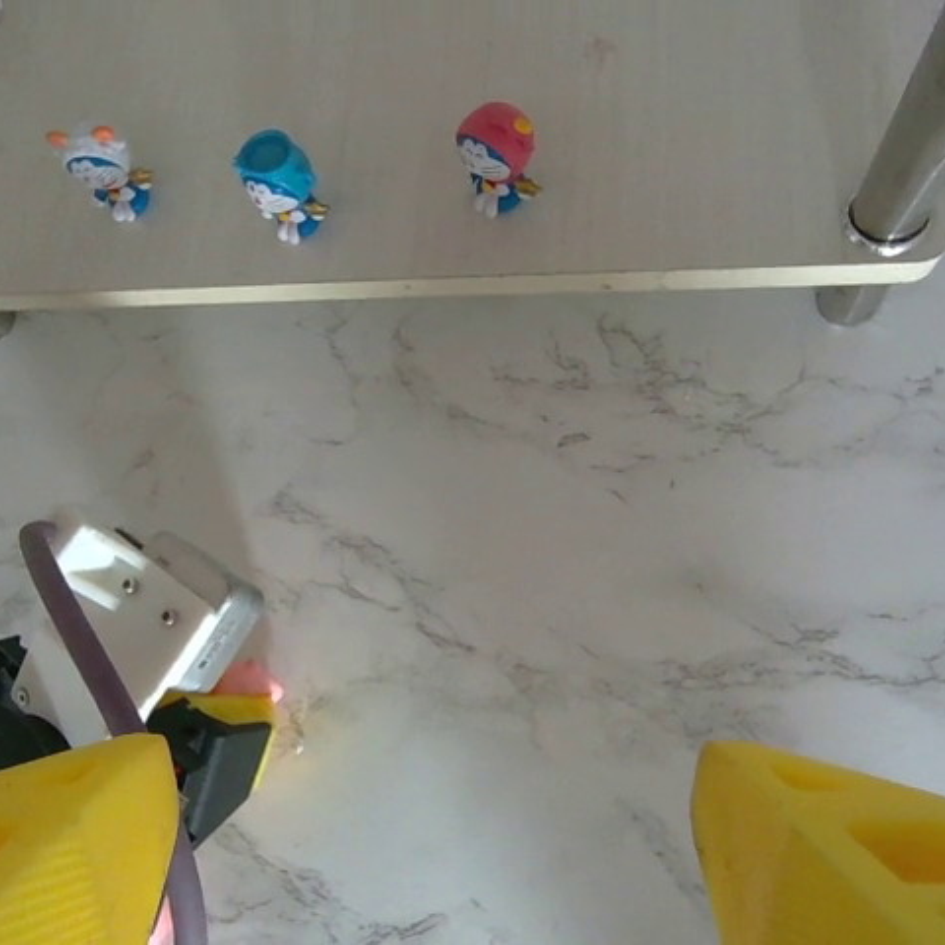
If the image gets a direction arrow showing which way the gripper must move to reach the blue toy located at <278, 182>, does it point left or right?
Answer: Left.
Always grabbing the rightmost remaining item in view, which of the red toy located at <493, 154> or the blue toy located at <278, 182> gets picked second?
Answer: The blue toy.
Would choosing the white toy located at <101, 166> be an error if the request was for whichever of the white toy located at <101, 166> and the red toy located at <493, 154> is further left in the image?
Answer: No.
